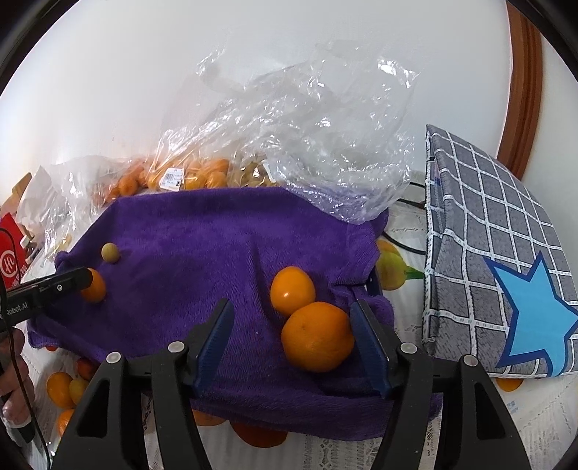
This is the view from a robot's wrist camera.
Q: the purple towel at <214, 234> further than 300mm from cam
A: No
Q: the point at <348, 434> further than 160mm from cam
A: No
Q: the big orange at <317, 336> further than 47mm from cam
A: Yes
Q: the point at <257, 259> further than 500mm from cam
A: No
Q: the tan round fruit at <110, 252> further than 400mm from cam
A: No
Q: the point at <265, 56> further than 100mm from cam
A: Yes
